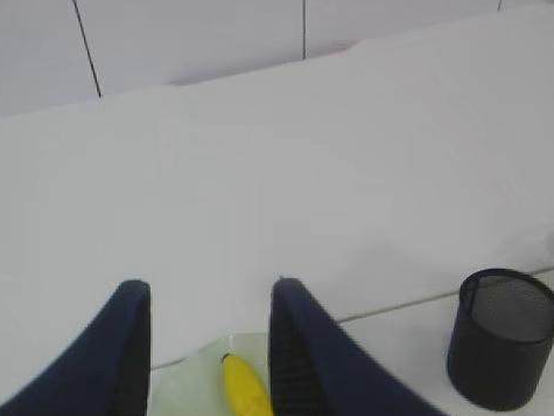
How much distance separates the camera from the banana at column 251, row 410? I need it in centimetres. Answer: 51.6 centimetres
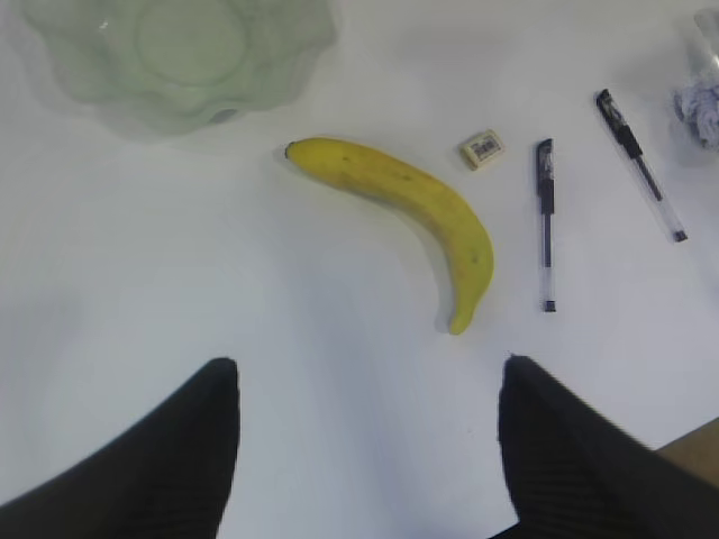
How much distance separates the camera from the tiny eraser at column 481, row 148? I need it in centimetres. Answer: 46.0 centimetres
